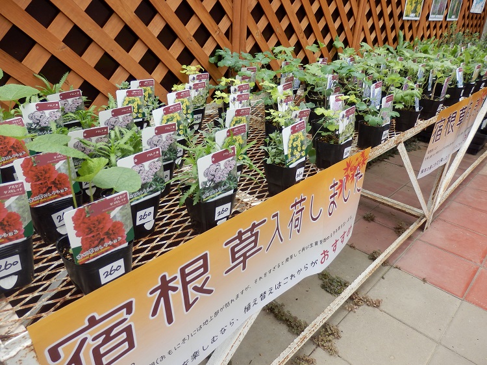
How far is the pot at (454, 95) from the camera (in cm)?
153.6
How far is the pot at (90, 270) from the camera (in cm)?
48.1
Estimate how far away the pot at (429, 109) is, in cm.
133.7
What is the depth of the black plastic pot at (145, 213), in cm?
60.5
